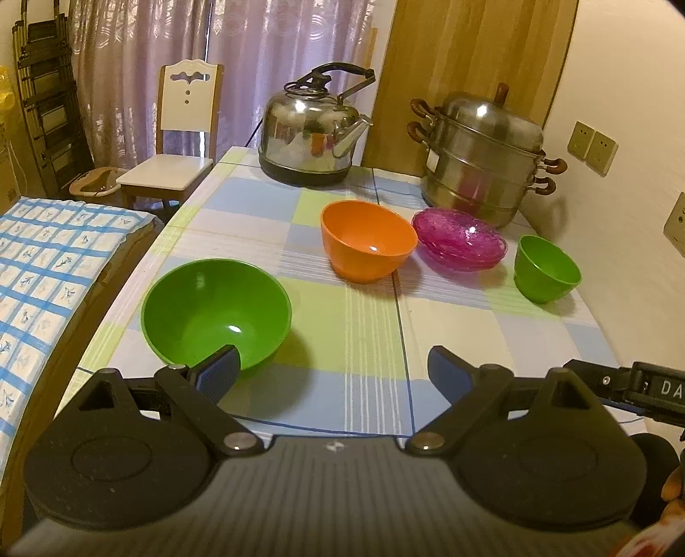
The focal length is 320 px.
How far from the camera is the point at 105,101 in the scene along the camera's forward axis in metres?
1.392

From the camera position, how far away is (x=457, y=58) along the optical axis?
25.19 inches

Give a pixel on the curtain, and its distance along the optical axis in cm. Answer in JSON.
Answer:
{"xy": [171, 52], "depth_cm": 124.1}

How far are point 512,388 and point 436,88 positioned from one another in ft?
2.713

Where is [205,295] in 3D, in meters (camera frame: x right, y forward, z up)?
(-0.149, 0.350, -0.027)

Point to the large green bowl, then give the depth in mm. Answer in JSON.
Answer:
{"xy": [216, 311], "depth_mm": 356}

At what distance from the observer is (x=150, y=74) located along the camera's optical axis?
1.297 m

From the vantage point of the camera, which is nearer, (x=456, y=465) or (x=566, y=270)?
(x=456, y=465)

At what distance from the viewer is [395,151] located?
821 mm

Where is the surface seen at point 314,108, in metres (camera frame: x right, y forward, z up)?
(-0.039, 0.599, 0.335)

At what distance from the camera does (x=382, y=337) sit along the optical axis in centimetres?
40.6

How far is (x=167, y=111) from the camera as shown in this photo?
139.5 centimetres

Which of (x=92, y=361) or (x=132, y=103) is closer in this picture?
(x=92, y=361)

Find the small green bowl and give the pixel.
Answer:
(546, 270)

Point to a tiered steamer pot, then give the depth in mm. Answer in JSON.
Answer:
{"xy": [484, 159], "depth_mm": 574}

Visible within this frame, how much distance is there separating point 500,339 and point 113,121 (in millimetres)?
2198

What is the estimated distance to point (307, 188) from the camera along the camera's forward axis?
687 millimetres

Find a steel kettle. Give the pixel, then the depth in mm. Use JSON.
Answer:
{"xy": [315, 137], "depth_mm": 621}

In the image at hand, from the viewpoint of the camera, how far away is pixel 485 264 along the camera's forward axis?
491 mm

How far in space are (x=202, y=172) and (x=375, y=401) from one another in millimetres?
1487

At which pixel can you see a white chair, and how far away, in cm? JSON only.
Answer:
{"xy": [180, 129], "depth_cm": 146.1}

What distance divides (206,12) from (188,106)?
53.1cm
